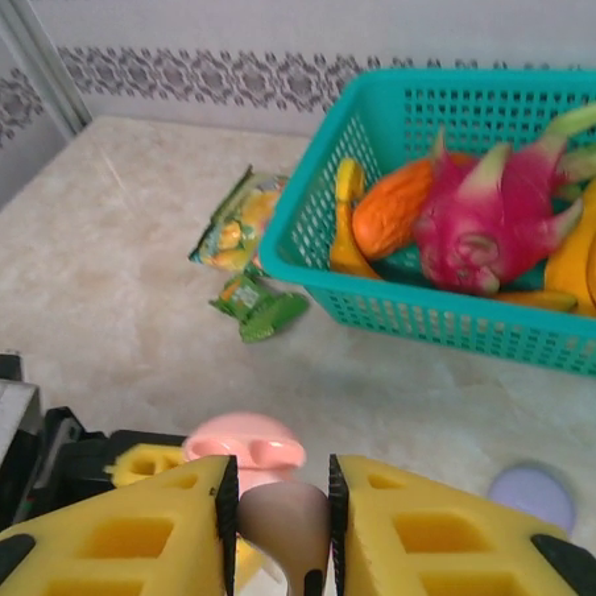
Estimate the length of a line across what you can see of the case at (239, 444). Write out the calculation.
Physical size ≈ 4.0 cm
Endpoints: (203, 423), (289, 474)
Size in the image = √((289 − 203)² + (474 − 423)²) = 100 px
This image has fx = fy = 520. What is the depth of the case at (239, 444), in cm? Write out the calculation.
Distance from the camera = focal length × physical size / size in the image = 520 × 4.0 / 100 = 20.8 cm
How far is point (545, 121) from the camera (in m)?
0.452
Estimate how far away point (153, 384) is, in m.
0.449
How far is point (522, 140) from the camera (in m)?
0.474
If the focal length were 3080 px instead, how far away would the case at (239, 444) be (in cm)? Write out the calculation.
Distance from the camera = focal length × physical size / size in the image = 3080 × 4.0 / 100 = 123.2 cm
